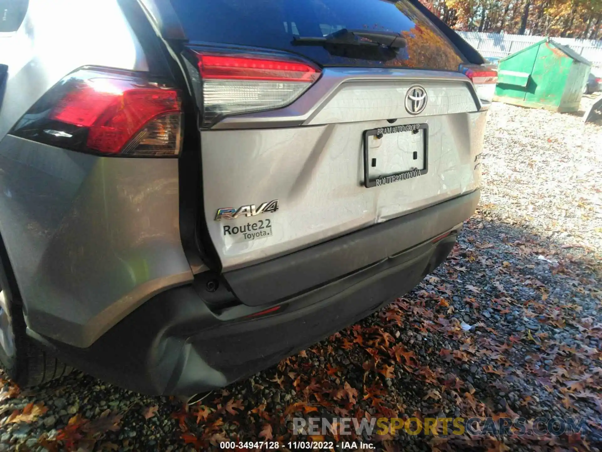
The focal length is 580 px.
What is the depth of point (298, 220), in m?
1.563
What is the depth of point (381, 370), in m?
2.278
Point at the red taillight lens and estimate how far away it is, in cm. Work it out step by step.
Pixel: (106, 115)
Edge pixels: (26, 114), (181, 117)
Apparent span = √((181 − 26)² + (117 − 114)²) = 155 px
True span ≈ 36.4 cm
Depth = focal length × true span ÷ apparent span = 580 × 36.4 ÷ 155 = 136.2 cm
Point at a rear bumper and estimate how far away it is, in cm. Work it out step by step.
Pixel: (244, 339)
Edge pixels: (96, 375), (475, 205)
Apparent span = √((475 − 96)² + (375 − 205)²) = 415 px
True span ≈ 115.2 cm
Depth = focal length × true span ÷ apparent span = 580 × 115.2 ÷ 415 = 161.0 cm
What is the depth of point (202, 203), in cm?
139.2
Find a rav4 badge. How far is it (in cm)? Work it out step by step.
Pixel: (246, 210)
Edge pixels: (215, 216), (277, 205)
Apparent span = √((277 − 215)² + (216 − 205)²) = 63 px
True span ≈ 15.8 cm
Depth = focal length × true span ÷ apparent span = 580 × 15.8 ÷ 63 = 145.5 cm
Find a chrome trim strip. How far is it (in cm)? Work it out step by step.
Pixel: (330, 88)
Edge pixels: (211, 128), (462, 74)
Apparent span = √((462 − 211)² + (128 − 74)²) = 257 px
True span ≈ 66.4 cm
Depth = focal length × true span ÷ apparent span = 580 × 66.4 ÷ 257 = 149.9 cm
